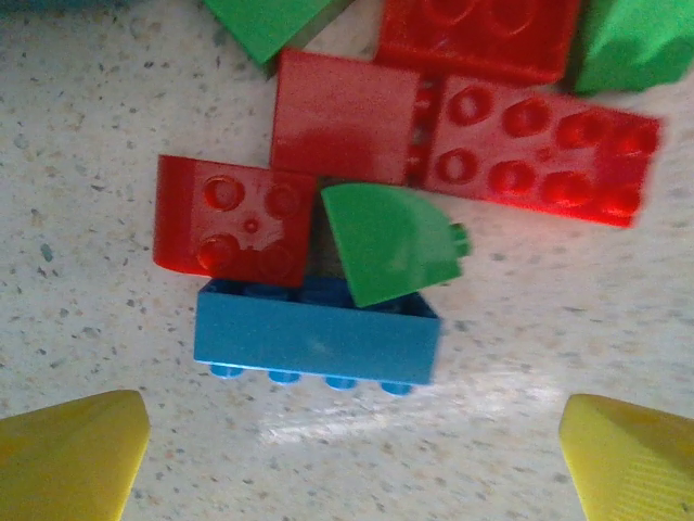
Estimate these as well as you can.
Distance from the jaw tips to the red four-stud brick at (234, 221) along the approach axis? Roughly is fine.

4 centimetres.

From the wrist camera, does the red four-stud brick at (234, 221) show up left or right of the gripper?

Left, that's it.

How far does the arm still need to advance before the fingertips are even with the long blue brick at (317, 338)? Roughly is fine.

Around 2 centimetres to go.

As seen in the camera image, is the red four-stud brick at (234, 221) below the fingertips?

No.

